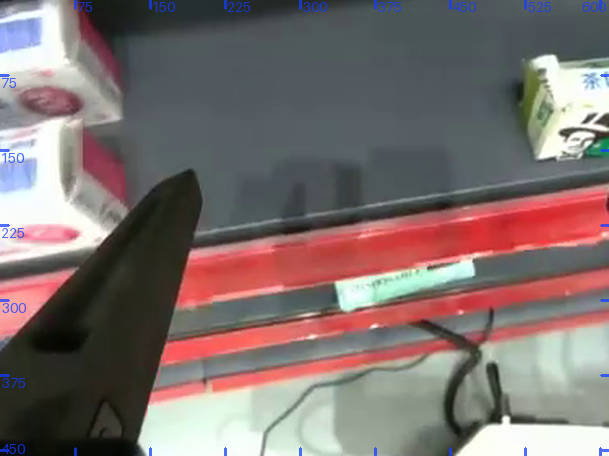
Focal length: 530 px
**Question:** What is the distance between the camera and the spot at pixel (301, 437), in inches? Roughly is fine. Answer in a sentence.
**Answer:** From the viewpoint of this photo, the spot at pixel (301, 437) is 45 inches away.

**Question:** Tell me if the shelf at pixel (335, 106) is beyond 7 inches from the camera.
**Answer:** yes

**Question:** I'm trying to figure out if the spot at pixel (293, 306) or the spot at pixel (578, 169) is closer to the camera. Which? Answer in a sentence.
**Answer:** Comparing the spot at pixel (293, 306) with the spot at pixel (578, 169), the nearer to the camera is the spot at pixel (578, 169).

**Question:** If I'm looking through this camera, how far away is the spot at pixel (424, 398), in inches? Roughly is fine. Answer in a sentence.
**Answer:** The spot at pixel (424, 398) is at a depth of 44 inches.

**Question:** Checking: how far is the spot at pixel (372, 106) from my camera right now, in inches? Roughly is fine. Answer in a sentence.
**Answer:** The camera depth at the spot at pixel (372, 106) is 12 inches.

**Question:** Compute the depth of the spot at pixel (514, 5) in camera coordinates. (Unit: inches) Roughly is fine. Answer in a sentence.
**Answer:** In this image, the depth of the spot at pixel (514, 5) is roughly 12 inches.

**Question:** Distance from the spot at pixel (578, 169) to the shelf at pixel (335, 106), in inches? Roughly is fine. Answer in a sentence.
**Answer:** The distance from the shelf at pixel (335, 106) to the spot at pixel (578, 169) is 6 inches.

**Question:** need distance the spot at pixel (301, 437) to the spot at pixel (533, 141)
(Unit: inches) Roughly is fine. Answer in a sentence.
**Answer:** Between the spot at pixel (301, 437) and the spot at pixel (533, 141), the distance is 39 inches.

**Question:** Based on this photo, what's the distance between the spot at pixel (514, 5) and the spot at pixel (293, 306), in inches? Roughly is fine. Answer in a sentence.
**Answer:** distance from the spot at pixel (514, 5) to the spot at pixel (293, 306) is roughly 18 inches

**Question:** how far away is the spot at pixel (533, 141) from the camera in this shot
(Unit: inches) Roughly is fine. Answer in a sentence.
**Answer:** From the lens, the spot at pixel (533, 141) is about 11 inches away.

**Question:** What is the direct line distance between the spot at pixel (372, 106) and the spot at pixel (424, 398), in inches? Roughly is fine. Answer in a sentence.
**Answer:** As the crow flies, the spot at pixel (372, 106) to the spot at pixel (424, 398) is 38 inches.

